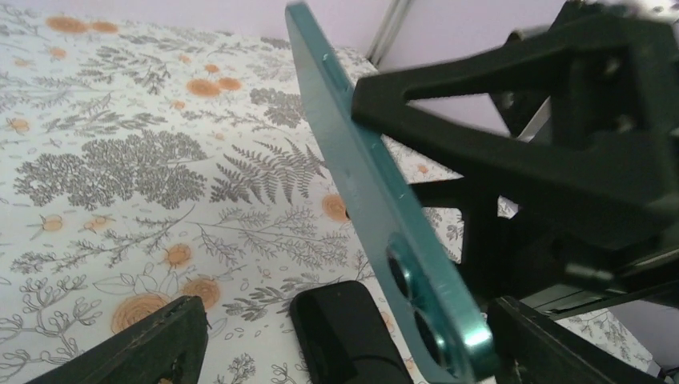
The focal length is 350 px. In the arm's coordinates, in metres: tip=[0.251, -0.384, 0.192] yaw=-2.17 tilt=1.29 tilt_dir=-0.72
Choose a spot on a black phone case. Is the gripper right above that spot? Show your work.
Black phone case: at (350, 286)
Where the gripper would land: below the picture
Gap right in the picture ≈ 0.074 m
Gap up in the picture ≈ 0.126 m
Picture right, in the arm's axes = (cos(yaw), sin(yaw)) = (cos(-2.17), sin(-2.17)) = (-0.564, -0.826)
Picture up, in the arm's axes = (-sin(yaw), cos(yaw)) = (0.826, -0.564)
Move = gap right · picture right + gap up · picture up = 0.074 · (-0.564, -0.826) + 0.126 · (0.826, -0.564) = (0.062, -0.132) m
Goal = tip + move = (0.251, -0.384) + (0.062, -0.132) = (0.313, -0.516) m
Length of the move = √(0.062² + (-0.132)²) = 0.146 m
Lined up (within 0.02 m)? 0.146 ≥ 0.02, so no
